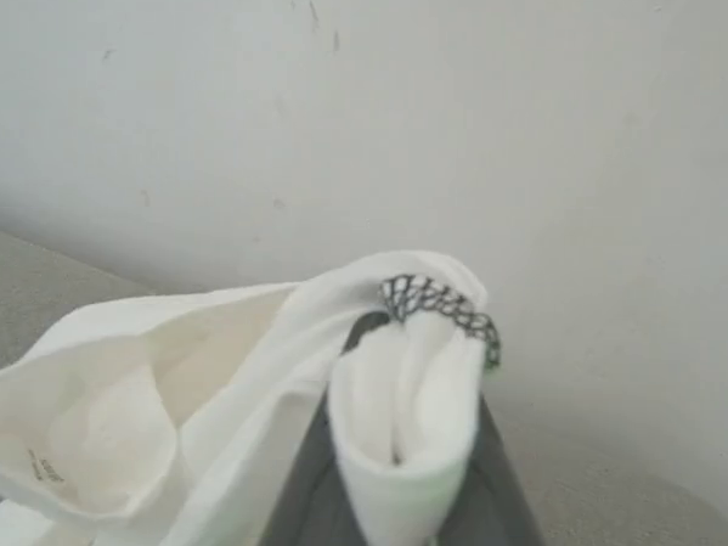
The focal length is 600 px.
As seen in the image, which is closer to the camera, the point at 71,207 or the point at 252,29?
the point at 252,29

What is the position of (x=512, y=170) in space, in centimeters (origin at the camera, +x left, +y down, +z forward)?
(-10.2, -7.1, 40.9)

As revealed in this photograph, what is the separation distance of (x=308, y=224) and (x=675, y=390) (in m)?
0.335

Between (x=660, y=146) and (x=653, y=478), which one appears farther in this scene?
(x=653, y=478)

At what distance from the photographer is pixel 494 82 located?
14.74 inches

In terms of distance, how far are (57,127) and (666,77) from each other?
1.575 feet

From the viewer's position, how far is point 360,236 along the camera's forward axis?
49.1 centimetres

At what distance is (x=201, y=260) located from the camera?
570 millimetres

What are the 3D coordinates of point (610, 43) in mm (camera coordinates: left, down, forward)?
(-144, -134, 336)

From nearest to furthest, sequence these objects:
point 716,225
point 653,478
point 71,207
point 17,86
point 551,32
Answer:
point 551,32
point 716,225
point 653,478
point 17,86
point 71,207

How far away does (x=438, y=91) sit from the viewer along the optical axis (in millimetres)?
391

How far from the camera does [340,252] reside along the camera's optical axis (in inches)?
19.99

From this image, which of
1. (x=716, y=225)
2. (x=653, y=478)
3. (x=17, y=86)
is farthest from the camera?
(x=17, y=86)

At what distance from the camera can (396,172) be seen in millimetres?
440

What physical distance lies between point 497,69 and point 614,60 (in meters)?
0.070

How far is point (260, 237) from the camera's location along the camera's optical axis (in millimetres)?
528

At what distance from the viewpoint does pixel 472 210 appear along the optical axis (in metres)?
0.439

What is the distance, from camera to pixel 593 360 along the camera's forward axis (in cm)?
49.1

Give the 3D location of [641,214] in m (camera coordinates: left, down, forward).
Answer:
(-0.189, -0.040, 0.397)

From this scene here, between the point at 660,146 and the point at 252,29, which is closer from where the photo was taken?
the point at 660,146

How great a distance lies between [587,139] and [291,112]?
0.210m

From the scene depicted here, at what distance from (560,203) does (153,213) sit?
35.6cm

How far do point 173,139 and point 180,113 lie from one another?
2.7 centimetres
